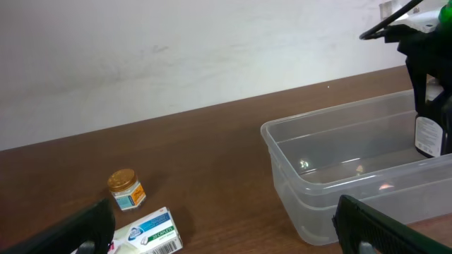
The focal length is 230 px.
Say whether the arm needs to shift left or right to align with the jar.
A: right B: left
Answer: B
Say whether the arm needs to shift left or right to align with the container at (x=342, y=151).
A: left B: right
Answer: B
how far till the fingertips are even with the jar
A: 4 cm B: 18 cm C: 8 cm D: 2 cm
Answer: B
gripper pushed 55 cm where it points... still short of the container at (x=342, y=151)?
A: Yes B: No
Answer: B
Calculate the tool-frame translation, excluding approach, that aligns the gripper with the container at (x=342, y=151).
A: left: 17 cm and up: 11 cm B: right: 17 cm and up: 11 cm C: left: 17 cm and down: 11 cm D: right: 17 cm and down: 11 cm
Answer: D
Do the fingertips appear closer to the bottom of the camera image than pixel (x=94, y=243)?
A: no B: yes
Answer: A
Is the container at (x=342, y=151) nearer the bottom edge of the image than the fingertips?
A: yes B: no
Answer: B
